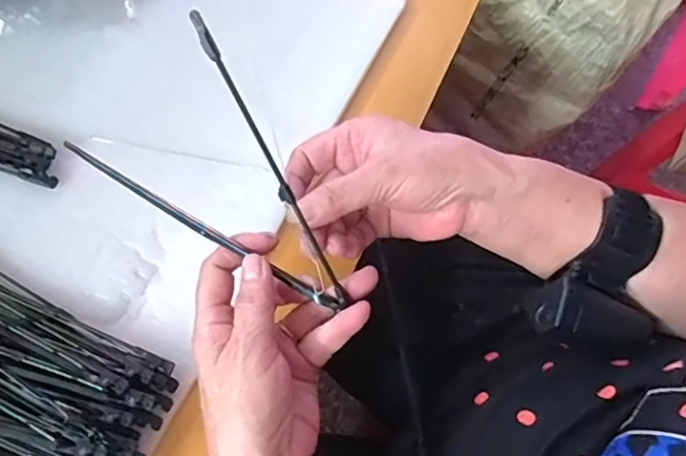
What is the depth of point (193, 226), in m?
0.33
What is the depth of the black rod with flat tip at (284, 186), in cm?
29.4
